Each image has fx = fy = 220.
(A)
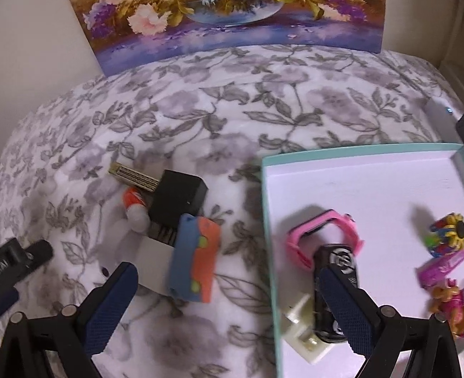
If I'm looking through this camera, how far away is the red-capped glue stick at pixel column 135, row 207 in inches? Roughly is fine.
roughly 7 inches
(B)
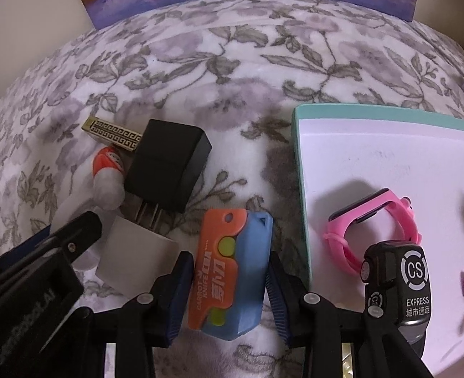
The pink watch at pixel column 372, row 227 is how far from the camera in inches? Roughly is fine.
roughly 5 inches
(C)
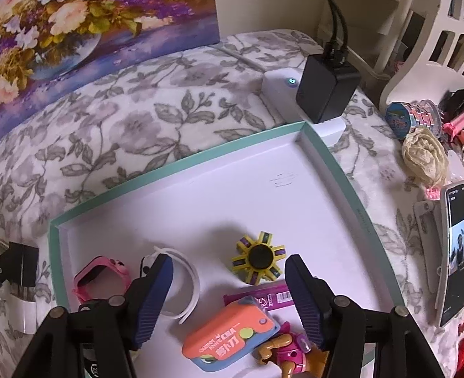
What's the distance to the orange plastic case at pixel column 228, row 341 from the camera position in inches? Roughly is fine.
roughly 5 inches
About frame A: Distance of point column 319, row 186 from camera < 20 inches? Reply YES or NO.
YES
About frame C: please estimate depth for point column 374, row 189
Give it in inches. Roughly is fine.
roughly 8 inches
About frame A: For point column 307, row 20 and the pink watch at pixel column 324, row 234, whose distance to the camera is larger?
point column 307, row 20
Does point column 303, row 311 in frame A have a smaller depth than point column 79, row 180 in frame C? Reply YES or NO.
YES
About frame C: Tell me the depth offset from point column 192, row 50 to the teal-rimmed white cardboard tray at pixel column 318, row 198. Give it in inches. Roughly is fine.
roughly -5 inches
